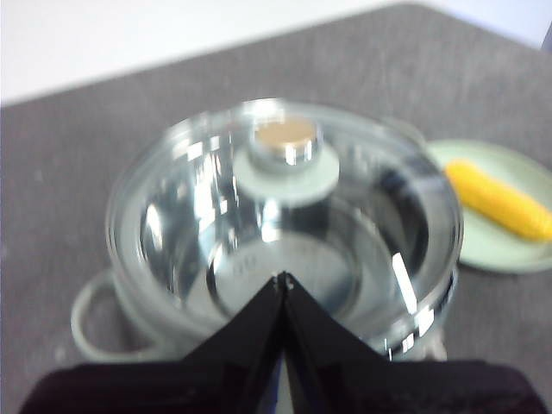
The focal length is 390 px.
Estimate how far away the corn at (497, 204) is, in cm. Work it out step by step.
Actual span ≈ 4.1 cm
Endpoints: (490, 218), (508, 186)
Span in the image = sqrt((508 - 490)^2 + (218 - 186)^2) = 37 px
Distance = focal length * actual span / span in the image = 390 * 4.1 / 37 = 43.2 cm
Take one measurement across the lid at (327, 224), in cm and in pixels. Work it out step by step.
Actual span ≈ 24.1 cm
Endpoints: (111, 200), (459, 240)
Span in the image = sqrt((459 - 111)^2 + (240 - 200)^2) = 350 px
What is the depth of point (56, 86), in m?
0.66
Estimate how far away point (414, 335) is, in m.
0.22
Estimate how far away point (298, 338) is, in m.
0.09
